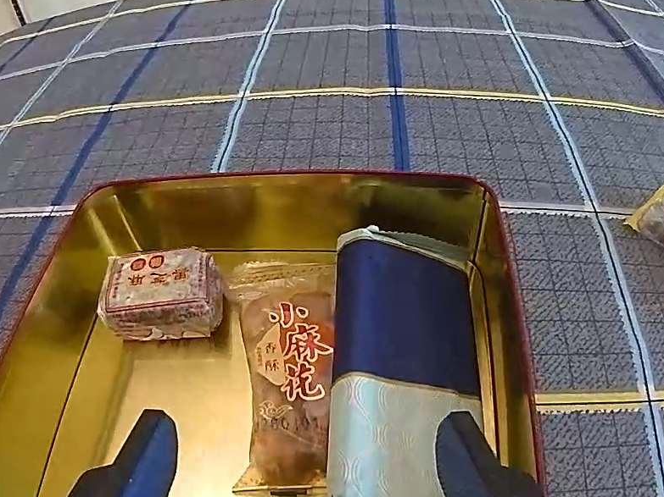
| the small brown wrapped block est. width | 3.9 centimetres. |
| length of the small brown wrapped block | 5.5 centimetres. |
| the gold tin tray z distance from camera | 18.2 centimetres. |
